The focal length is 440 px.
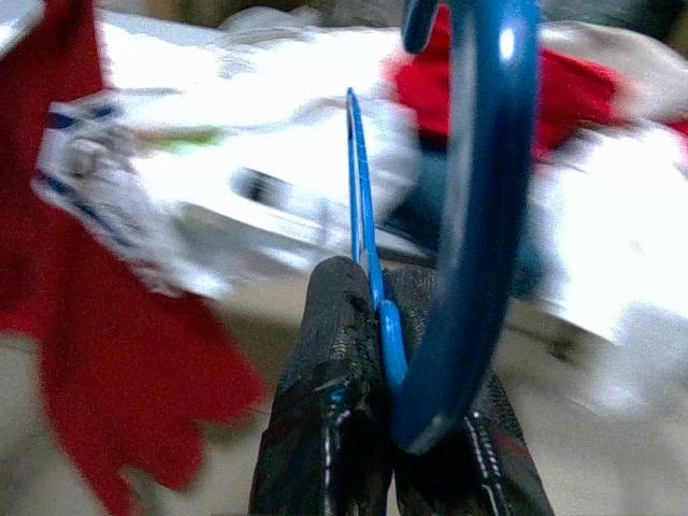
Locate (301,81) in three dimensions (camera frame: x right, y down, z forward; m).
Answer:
(-0.037, -0.157, 0.385)

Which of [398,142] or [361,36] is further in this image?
[361,36]

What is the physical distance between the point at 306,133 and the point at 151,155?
0.124 m

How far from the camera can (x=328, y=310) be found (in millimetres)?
69

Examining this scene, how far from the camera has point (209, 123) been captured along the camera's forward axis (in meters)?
0.348

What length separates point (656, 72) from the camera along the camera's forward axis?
451mm

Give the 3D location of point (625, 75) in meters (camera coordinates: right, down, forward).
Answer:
(0.306, -0.197, 0.468)

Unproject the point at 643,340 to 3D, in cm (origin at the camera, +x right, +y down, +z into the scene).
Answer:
(22.6, 6.2, 32.5)

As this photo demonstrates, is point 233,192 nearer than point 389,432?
No

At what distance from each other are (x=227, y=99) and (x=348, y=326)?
1.127ft

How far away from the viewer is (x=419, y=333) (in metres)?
0.067

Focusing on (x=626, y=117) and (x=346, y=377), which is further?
(x=626, y=117)

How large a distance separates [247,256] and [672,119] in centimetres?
44.8

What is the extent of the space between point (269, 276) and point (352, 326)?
30.2 cm

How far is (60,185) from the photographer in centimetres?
33.2

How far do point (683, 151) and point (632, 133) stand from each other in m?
0.052

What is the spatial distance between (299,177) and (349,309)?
0.924 ft

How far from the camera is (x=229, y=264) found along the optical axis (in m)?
0.360

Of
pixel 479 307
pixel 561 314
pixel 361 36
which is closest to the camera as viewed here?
pixel 479 307

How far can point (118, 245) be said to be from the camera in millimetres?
362

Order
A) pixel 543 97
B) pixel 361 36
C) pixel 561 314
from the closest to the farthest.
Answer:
pixel 561 314 < pixel 543 97 < pixel 361 36

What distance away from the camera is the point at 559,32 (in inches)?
19.57

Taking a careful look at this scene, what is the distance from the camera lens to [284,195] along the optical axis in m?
0.337
